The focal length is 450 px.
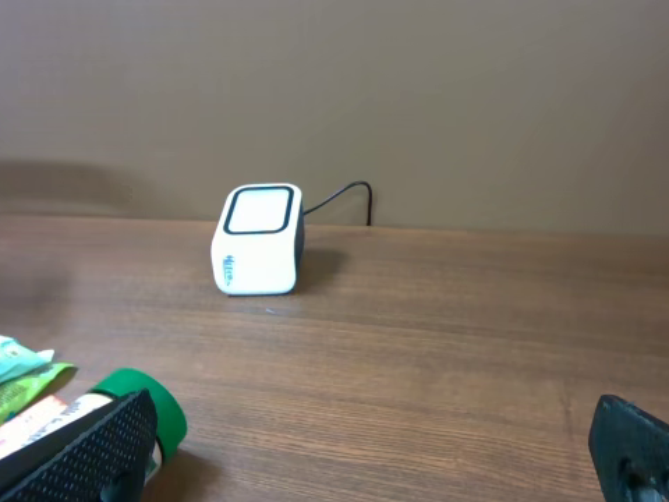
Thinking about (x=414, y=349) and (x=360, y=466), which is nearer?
(x=360, y=466)

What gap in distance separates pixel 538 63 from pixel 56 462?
0.570 meters

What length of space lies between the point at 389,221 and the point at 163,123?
35.1 cm

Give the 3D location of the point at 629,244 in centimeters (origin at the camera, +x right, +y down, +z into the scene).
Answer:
(37.1, -0.8, 53.6)

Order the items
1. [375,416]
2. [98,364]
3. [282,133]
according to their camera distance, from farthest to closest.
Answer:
[282,133]
[98,364]
[375,416]

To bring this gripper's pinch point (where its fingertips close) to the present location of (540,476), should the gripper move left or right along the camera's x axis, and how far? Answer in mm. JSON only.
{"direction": "right", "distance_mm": 121}

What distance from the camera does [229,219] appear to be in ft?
1.698

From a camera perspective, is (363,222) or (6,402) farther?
(363,222)

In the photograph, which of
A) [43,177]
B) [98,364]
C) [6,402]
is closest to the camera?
[6,402]

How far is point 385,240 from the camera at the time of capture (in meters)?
0.601

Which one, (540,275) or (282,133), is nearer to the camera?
(540,275)

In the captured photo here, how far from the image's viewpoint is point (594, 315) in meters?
0.412

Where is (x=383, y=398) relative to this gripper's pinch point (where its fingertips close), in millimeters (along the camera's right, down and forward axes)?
(31, 79, 253)

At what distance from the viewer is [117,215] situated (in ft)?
2.504

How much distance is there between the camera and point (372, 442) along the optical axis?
311 mm

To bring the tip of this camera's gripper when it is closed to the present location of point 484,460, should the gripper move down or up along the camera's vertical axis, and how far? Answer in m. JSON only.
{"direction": "down", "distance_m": 0.103}

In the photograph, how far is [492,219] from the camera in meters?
0.602

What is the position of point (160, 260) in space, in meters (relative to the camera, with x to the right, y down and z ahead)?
(-0.222, 0.012, 0.604)

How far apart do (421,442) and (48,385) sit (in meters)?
0.314

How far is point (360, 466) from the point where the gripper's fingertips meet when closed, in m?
0.227

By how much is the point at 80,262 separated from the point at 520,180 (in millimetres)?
583

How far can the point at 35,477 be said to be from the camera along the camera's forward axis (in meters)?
0.066

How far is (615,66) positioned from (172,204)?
0.633 meters

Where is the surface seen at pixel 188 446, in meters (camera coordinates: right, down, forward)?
(-0.101, 0.137, 0.325)

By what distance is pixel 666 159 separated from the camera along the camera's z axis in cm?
50.9

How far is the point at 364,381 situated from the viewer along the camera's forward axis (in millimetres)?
366

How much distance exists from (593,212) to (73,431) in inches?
24.47
